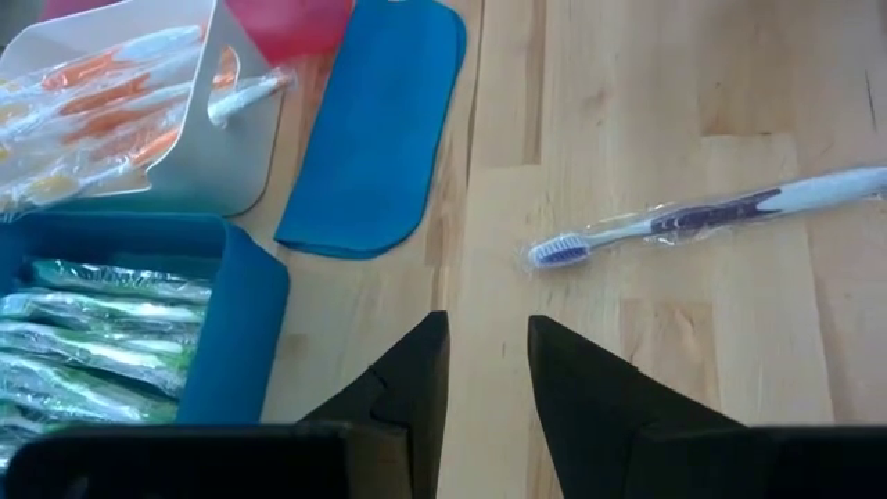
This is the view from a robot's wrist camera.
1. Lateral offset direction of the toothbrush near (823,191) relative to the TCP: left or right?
Right
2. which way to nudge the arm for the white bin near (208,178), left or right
Left
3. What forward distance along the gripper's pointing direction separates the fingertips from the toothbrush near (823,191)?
Approx. 120 millimetres
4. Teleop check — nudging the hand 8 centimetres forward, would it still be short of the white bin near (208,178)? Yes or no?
Yes
